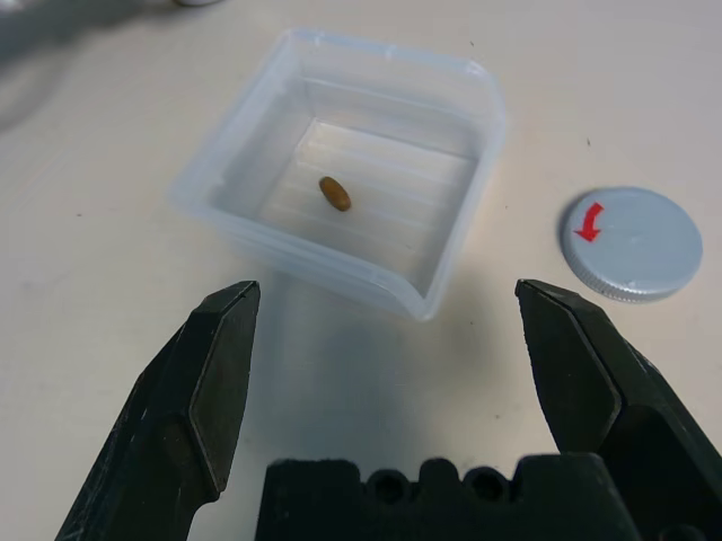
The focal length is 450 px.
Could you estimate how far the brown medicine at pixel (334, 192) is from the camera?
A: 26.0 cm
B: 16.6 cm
B
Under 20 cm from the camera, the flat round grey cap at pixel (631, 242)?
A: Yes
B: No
A
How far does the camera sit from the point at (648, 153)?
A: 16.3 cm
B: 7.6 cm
A
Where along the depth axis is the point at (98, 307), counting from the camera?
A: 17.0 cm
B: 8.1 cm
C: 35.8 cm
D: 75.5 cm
A
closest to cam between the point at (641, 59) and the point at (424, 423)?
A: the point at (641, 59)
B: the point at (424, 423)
B
